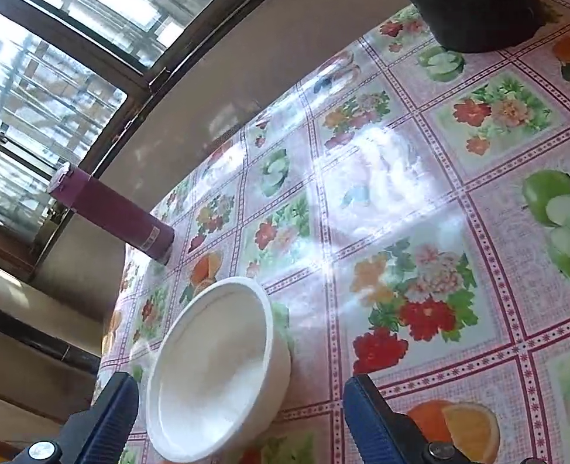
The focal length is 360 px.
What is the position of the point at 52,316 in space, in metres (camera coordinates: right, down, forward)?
(-1.286, 0.442, 1.665)

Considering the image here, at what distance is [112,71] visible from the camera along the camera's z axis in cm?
121.4

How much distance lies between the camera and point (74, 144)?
1432 millimetres

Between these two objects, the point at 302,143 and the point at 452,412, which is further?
the point at 302,143

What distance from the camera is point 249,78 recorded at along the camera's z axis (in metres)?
1.16

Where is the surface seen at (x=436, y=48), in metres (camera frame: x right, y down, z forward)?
(0.186, -0.223, 0.367)

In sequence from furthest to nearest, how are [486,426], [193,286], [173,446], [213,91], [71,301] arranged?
[71,301] > [213,91] > [193,286] > [173,446] > [486,426]

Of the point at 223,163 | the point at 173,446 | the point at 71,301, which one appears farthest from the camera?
the point at 71,301

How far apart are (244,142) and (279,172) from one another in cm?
16.4

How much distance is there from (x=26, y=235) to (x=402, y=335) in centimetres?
226.2

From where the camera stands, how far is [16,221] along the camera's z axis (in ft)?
5.59

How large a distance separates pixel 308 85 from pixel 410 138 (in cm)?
26.7

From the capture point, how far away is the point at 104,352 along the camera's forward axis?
0.52 metres

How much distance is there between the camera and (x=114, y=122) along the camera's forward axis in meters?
1.35

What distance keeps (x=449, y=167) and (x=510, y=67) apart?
141 millimetres

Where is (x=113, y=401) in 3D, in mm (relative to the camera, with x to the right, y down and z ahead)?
(-48, 47, 85)

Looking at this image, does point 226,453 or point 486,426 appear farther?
point 226,453

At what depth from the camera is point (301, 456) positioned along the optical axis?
0.696 ft

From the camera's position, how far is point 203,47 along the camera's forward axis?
1089 millimetres

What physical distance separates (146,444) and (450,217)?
382 mm

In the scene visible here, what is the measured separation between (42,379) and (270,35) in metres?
2.24

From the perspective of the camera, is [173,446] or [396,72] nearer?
[173,446]

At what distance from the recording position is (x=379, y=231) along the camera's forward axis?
0.29 metres
